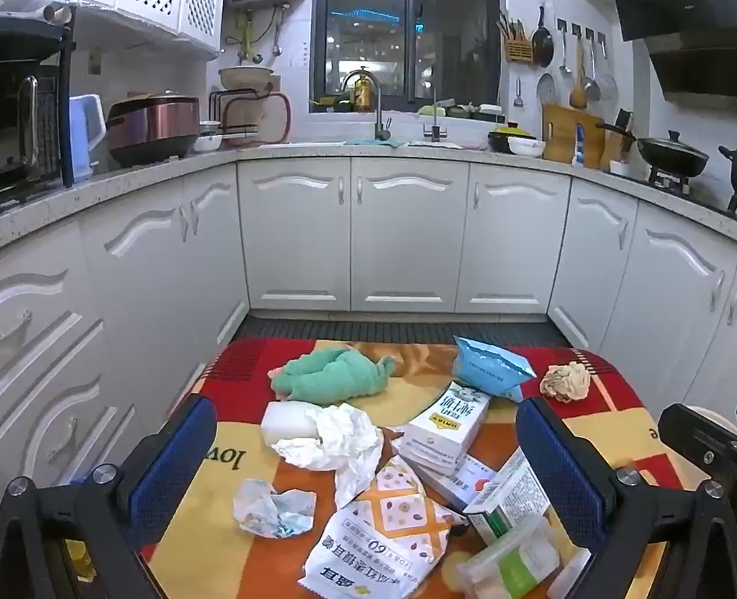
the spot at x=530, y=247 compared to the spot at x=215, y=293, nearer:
the spot at x=215, y=293
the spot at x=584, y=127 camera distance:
1.35 m
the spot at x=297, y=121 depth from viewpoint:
1.69 m
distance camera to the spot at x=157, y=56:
1.02 m
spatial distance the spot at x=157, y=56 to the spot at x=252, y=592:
1.65 m
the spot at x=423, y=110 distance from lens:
1.67 m
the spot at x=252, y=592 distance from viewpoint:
0.19 m
